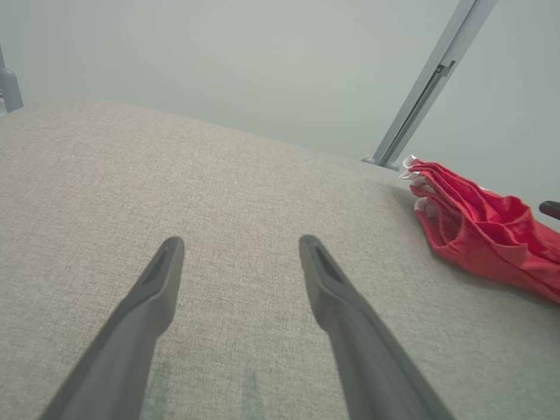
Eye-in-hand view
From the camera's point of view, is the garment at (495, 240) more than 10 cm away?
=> yes
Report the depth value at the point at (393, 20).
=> 23.0 in
